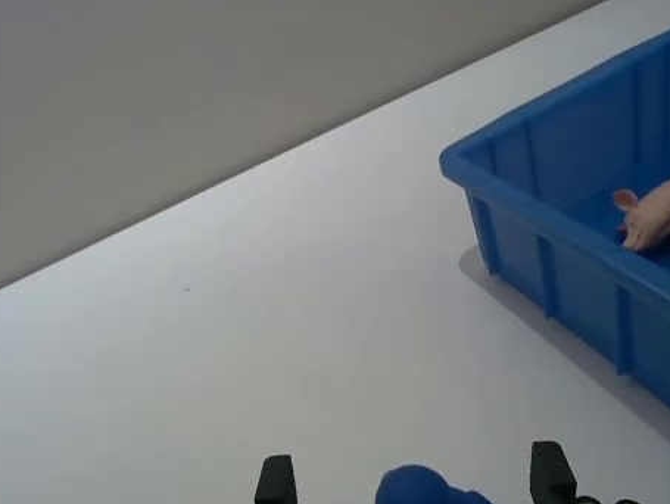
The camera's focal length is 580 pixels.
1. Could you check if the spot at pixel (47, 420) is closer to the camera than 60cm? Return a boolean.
True
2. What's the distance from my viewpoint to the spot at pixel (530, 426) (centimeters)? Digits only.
23.3
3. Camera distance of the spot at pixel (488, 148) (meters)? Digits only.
0.287
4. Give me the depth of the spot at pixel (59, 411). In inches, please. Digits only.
13.3
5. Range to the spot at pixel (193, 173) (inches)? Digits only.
20.3
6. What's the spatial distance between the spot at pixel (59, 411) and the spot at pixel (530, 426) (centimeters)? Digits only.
26.1
